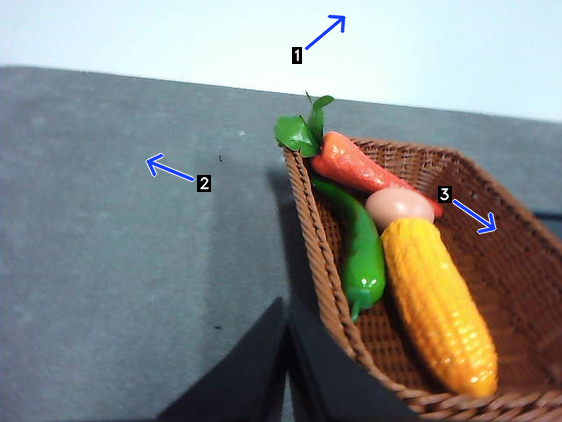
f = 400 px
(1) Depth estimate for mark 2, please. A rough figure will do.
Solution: roughly 44 cm
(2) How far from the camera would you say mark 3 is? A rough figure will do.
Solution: roughly 34 cm
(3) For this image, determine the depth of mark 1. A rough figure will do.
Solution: roughly 66 cm
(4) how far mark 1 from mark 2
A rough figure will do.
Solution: roughly 42 cm
